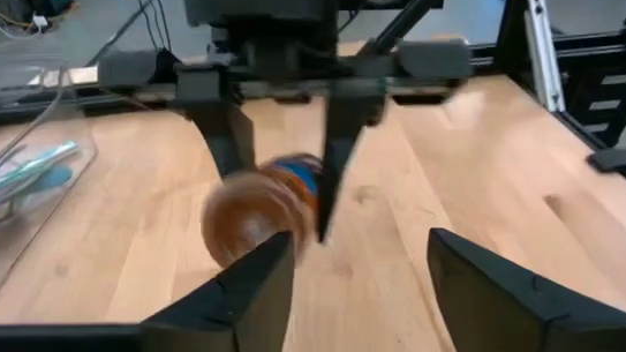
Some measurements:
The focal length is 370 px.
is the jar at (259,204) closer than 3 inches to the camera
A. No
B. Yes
A
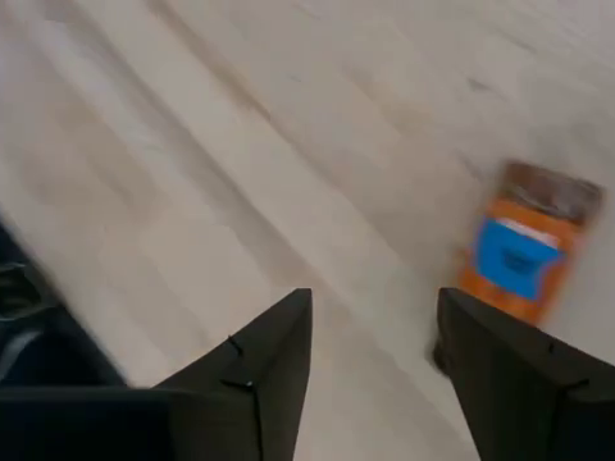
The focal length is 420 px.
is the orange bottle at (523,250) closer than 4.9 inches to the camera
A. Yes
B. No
B
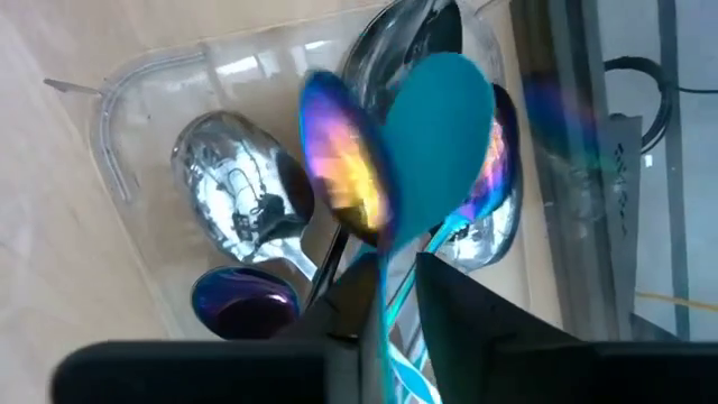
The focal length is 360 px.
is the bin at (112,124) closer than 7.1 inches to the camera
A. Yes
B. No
A
